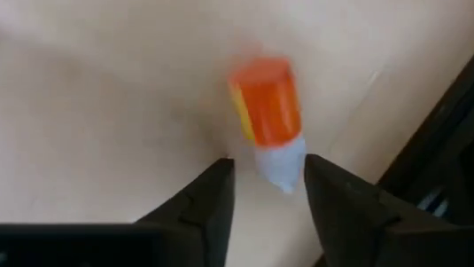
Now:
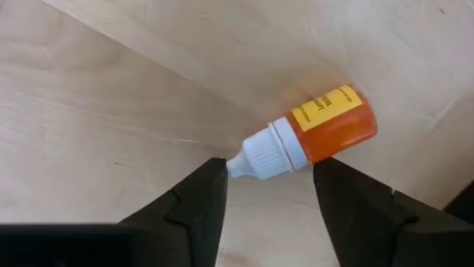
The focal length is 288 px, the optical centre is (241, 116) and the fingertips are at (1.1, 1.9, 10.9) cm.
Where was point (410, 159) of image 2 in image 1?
[347, 131]
